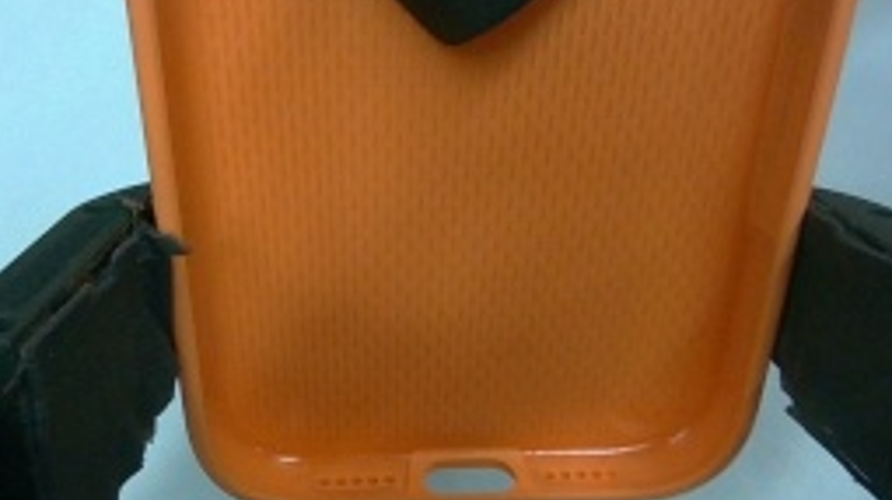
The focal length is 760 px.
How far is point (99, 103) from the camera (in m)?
0.285
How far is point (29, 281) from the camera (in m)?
0.066
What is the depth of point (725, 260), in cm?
8.8
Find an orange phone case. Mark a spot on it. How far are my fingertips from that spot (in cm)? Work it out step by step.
Where the fingertips would meet: pixel (470, 254), depth ≈ 11.4 cm
Orange phone case: pixel (484, 218), depth ≈ 8.6 cm
Forward = object depth - fingertip depth = 8.6 - 11.4 = -2.8 cm
Right of the fingertips ≈ -0.1 cm
Down from the fingertips ≈ -0.6 cm
Distance = √(forward² + right² + down²) = √((-2.8)² + (-0.1)² + (-0.6)²) = 2.9 cm
